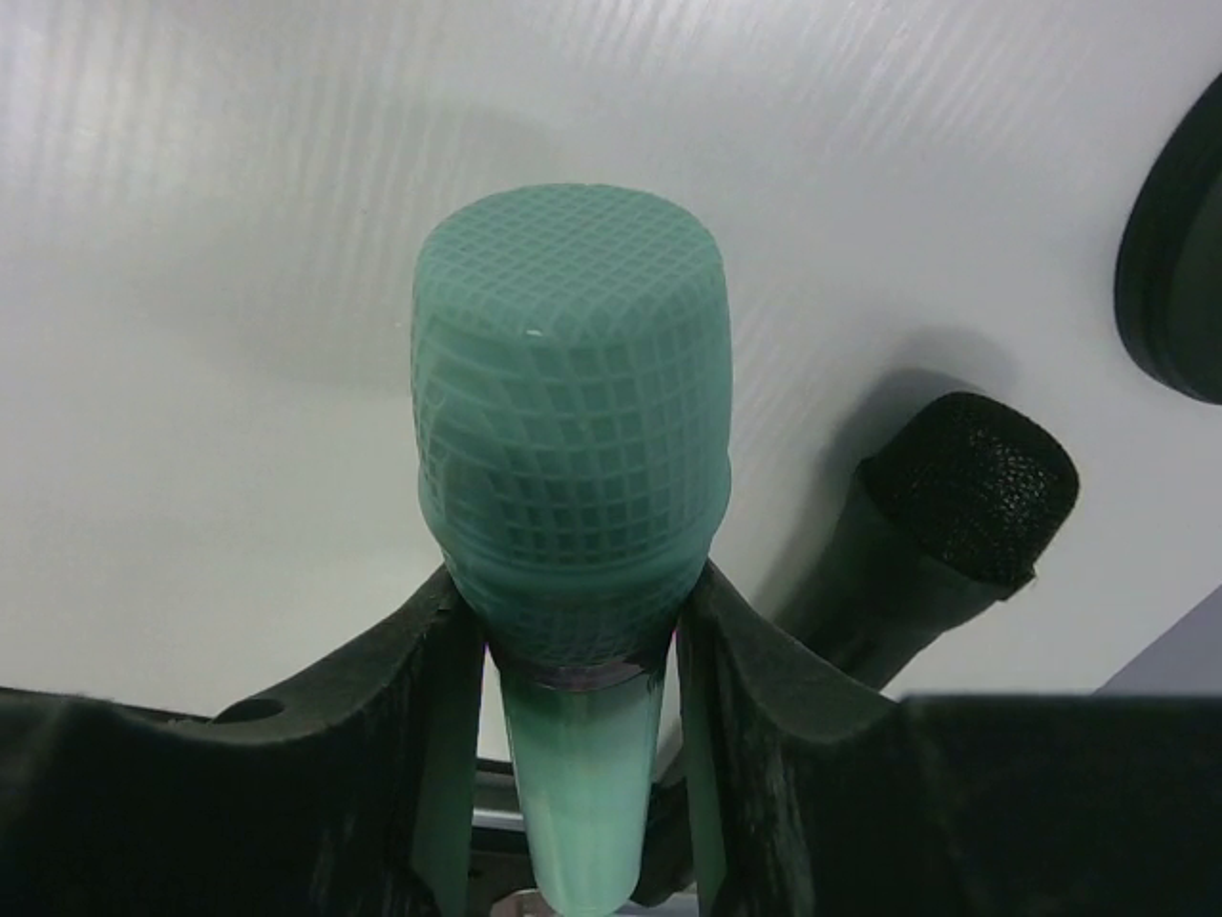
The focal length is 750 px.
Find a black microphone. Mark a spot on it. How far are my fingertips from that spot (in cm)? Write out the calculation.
Where the fingertips would meet: at (585, 562), depth ≈ 14.9 cm
Black microphone: at (951, 514), depth ≈ 17.5 cm
Forward = object depth - fingertip depth = 17.5 - 14.9 = 2.6 cm
Right of the fingertips ≈ 8.5 cm
Down from the fingertips ≈ -0.7 cm
Total distance = sqrt(forward^2 + right^2 + down^2) = sqrt(2.6^2 + 8.5^2 + (-0.7)^2) = 8.9 cm
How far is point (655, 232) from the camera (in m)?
0.090
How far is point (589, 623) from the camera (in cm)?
11.0
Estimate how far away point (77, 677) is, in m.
0.204
